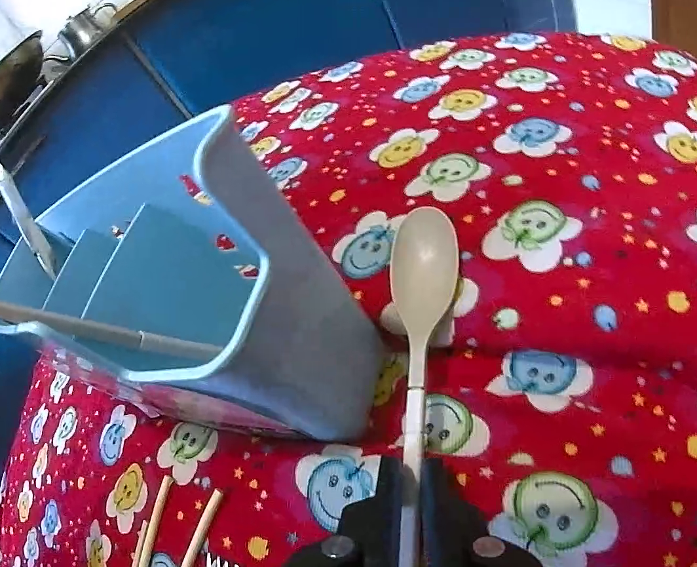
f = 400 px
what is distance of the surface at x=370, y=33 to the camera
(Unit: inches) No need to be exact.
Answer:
~30 in
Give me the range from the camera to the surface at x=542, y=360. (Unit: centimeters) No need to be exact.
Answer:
~14 cm
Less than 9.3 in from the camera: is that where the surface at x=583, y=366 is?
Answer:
yep
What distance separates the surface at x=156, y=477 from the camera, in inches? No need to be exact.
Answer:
~7 in
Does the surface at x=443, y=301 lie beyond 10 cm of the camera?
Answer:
yep
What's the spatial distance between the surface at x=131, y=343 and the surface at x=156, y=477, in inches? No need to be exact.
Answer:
~3 in
